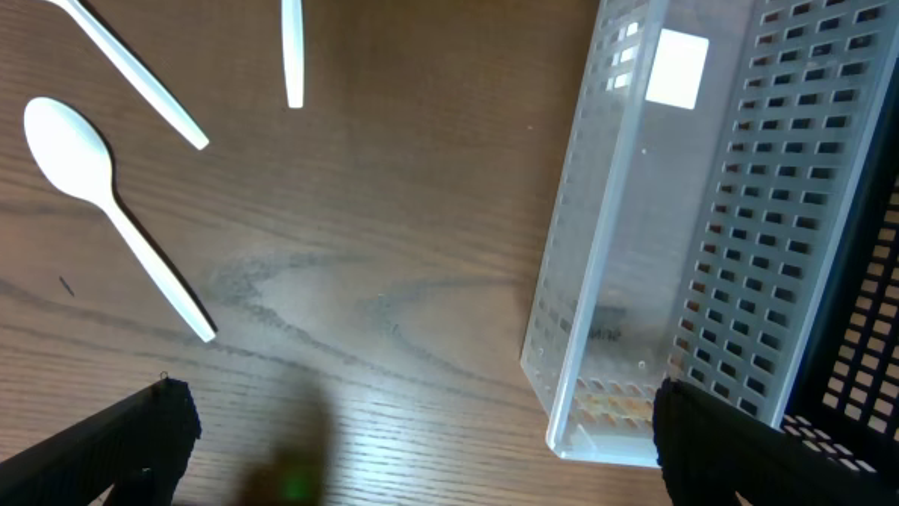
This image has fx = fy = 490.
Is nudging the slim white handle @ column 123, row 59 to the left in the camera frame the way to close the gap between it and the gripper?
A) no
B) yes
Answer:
A) no
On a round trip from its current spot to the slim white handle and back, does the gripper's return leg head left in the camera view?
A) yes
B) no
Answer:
B) no
